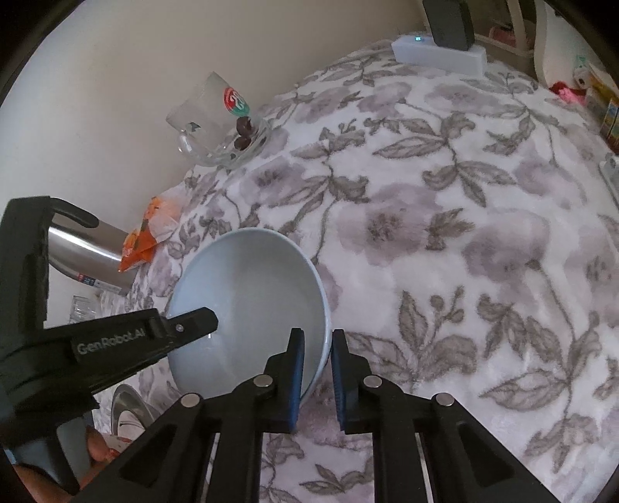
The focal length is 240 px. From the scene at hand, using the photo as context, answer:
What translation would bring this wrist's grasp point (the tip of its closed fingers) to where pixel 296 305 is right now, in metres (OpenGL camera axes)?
(-0.011, 0.018, -0.006)

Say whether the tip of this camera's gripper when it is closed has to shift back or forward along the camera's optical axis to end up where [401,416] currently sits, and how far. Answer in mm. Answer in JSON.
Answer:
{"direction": "back", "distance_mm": 71}

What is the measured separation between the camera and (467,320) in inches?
4.33

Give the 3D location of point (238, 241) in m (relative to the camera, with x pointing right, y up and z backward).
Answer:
(-0.047, 0.019, -0.143)

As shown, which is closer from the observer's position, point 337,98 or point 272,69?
point 337,98

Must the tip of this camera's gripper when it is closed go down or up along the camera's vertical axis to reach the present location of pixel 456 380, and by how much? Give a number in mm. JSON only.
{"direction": "down", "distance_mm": 22}

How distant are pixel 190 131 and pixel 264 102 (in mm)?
203

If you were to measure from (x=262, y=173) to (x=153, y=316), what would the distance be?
184 millimetres

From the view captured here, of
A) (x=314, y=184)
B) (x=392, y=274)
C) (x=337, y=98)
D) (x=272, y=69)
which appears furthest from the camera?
(x=272, y=69)

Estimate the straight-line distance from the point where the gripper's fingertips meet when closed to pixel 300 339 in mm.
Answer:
26

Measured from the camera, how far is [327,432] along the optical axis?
12.7 cm

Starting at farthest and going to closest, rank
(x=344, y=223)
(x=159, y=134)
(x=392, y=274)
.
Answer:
(x=159, y=134) → (x=344, y=223) → (x=392, y=274)

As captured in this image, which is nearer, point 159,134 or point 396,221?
point 396,221

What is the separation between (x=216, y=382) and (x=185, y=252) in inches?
7.60

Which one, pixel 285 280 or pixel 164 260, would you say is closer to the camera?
pixel 285 280

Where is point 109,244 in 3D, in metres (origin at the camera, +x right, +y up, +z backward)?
(-0.368, 0.050, -0.309)

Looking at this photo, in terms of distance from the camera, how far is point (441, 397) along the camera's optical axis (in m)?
0.064

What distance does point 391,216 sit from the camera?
0.494ft

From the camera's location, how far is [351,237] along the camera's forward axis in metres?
0.161

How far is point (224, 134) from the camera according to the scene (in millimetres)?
223

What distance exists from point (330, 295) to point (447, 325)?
7.7cm

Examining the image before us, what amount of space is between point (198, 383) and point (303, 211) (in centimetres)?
15.0

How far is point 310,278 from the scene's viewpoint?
121 millimetres

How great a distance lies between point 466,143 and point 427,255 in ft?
0.336

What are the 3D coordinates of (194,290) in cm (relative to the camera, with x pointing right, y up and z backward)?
(-8.4, -1.2, -15.3)

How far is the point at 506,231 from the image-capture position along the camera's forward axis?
109 millimetres

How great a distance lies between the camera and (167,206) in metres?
0.289
